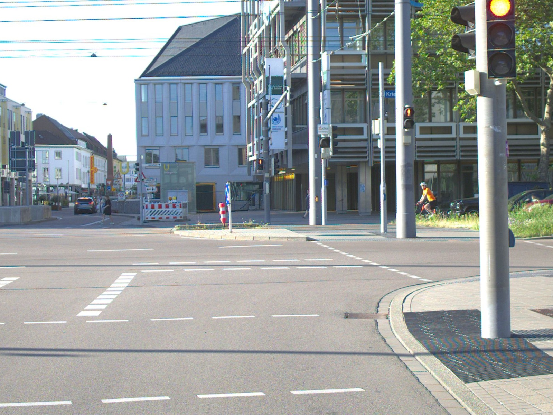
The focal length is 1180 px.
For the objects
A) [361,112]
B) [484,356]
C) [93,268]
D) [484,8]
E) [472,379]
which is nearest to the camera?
[472,379]

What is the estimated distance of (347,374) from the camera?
31.6 ft

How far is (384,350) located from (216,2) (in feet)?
80.3

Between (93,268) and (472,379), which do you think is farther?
(93,268)

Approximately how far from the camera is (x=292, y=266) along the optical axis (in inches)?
854

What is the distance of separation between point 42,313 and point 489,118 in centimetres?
6182

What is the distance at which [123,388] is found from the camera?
890cm

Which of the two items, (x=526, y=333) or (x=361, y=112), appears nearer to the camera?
(x=526, y=333)

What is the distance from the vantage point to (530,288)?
54.9ft

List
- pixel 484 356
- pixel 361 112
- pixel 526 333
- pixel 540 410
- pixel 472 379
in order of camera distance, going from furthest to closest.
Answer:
pixel 361 112 > pixel 526 333 > pixel 484 356 > pixel 472 379 > pixel 540 410

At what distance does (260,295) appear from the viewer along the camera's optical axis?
16.1 m

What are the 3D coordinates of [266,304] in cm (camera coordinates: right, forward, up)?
(-13, 1486, -121)

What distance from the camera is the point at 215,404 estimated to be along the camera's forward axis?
8307mm

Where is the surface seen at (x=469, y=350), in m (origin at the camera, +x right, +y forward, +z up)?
(1.78, 10.99, -1.31)

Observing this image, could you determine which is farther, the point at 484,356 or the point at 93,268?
the point at 93,268

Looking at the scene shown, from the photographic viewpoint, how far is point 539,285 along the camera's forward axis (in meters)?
17.4

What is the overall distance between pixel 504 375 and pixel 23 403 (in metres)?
3.73

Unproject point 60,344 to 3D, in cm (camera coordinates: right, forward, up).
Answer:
(-205, 1123, -129)

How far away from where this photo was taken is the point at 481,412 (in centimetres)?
805

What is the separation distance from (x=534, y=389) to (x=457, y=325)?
4.19 m

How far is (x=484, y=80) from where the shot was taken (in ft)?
203

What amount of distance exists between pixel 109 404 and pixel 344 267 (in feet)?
43.3

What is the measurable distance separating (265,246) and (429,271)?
7.17 meters
